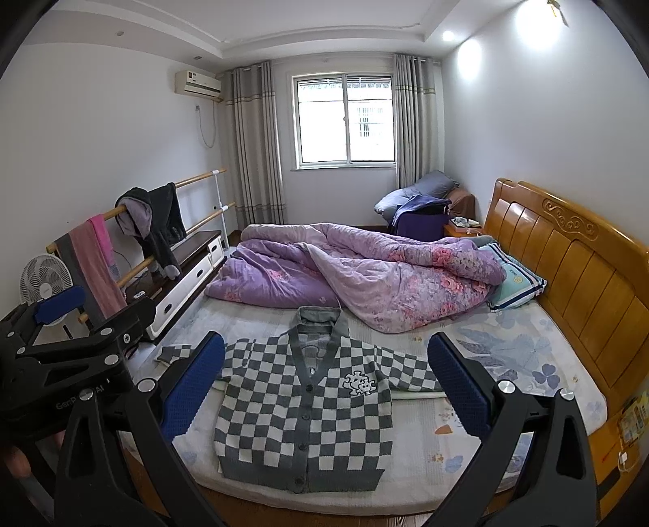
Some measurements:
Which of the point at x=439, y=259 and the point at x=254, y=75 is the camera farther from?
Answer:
The point at x=254, y=75
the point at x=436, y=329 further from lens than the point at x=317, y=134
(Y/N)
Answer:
N
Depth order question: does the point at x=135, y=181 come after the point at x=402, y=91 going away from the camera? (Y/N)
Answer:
N
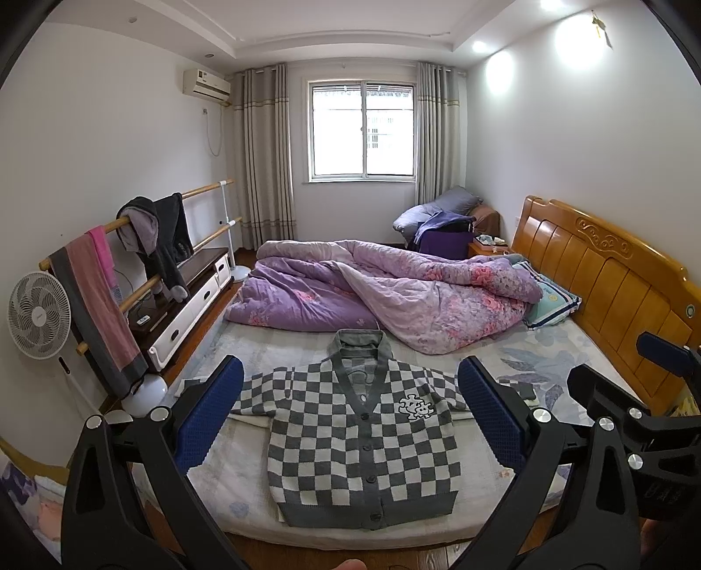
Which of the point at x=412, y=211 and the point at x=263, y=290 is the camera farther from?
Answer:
The point at x=412, y=211
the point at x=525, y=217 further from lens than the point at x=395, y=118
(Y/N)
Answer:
N
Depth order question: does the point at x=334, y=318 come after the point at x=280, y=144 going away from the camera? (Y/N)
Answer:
N
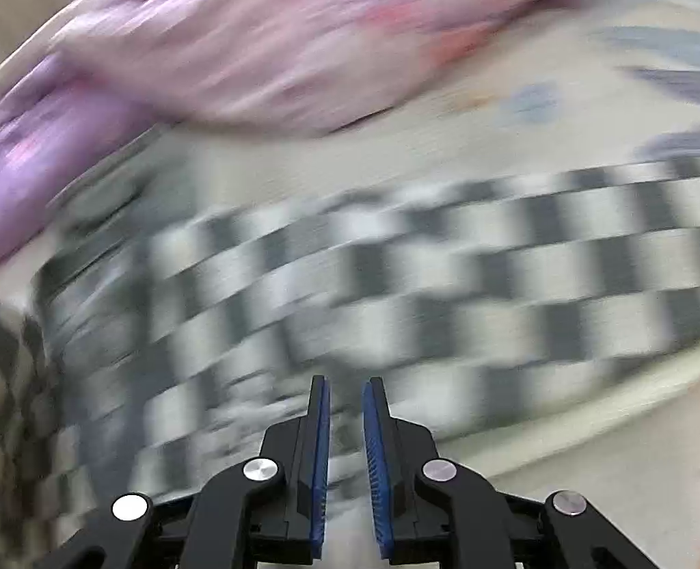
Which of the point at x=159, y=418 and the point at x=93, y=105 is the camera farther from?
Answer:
The point at x=93, y=105
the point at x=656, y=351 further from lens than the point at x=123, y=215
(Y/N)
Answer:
N
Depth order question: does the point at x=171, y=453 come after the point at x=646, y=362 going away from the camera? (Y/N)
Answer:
Y
